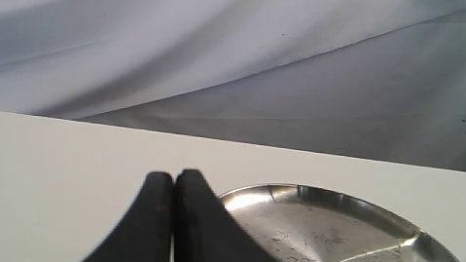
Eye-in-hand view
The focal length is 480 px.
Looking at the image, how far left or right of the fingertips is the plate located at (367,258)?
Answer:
right: 0.195 m
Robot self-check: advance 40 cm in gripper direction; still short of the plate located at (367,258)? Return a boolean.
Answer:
false
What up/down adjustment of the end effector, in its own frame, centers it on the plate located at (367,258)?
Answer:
down: 0.250 m
